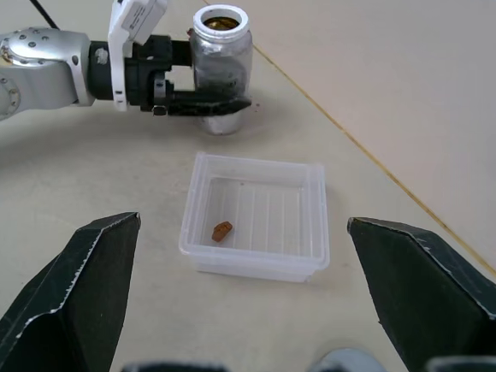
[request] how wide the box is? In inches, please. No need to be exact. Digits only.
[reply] 4
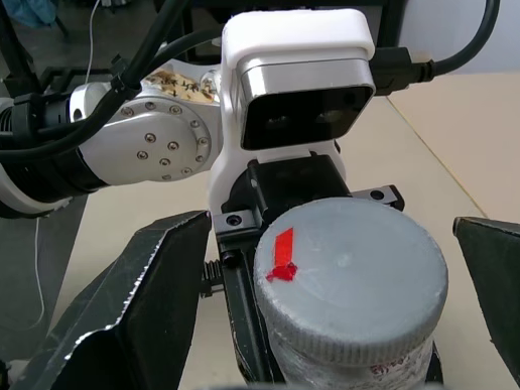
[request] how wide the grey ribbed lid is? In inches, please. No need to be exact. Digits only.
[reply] 2
